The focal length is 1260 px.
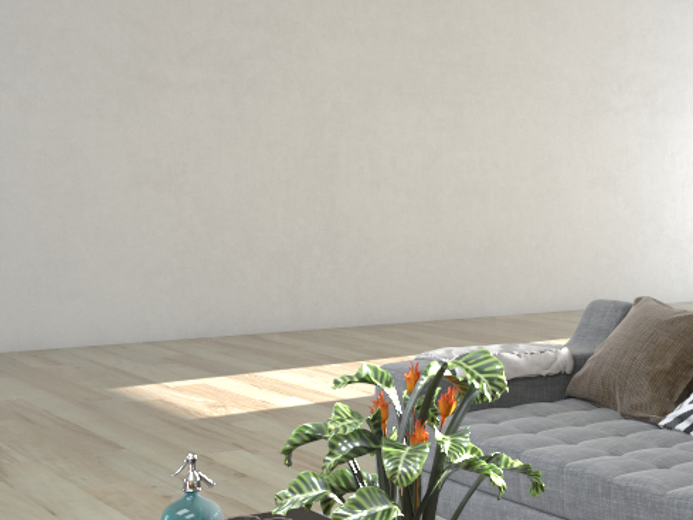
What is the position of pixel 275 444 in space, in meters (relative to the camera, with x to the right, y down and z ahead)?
(-0.29, 0.76, 5.30)

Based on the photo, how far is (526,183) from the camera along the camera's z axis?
10.4 metres

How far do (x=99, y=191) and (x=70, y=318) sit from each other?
0.85 m

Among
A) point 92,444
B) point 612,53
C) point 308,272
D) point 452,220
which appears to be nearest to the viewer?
point 92,444

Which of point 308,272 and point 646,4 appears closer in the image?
point 308,272

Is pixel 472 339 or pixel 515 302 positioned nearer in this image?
pixel 472 339

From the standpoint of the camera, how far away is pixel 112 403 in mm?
6403

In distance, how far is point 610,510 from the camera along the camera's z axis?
2.85 meters

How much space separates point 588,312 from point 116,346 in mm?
5076

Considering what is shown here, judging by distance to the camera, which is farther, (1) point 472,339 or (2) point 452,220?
(2) point 452,220

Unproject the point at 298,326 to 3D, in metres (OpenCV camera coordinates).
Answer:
(-0.34, 0.49, 9.42)

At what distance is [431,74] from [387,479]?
8.13 m

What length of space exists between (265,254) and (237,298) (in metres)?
0.38

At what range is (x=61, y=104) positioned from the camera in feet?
27.9

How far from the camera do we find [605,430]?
3.38 meters

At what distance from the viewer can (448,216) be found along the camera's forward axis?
10.0 metres

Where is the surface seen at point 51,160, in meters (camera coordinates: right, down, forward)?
(-1.88, -0.64, 8.50)

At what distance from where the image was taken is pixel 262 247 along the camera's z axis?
30.3ft

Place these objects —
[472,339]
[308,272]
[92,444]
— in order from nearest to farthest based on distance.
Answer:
[92,444]
[472,339]
[308,272]

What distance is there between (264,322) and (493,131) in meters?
2.50

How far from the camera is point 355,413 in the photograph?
194 cm

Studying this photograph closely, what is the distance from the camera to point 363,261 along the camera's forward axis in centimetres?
966

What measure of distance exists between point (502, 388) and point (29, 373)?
232 inches
